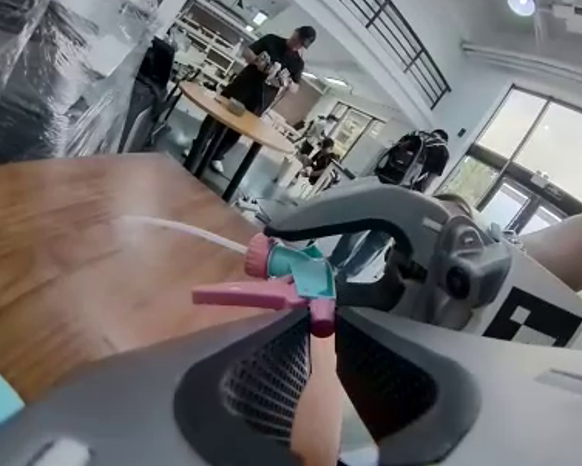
(1) depth check: point (167, 196) vs point (507, 79), which is farther
Solution: Point (507, 79)
(2) depth check: point (417, 50) vs point (402, 13), which is farther
Solution: Point (417, 50)
(3) depth check: point (511, 108) vs point (439, 264), which is farther
Solution: Point (511, 108)
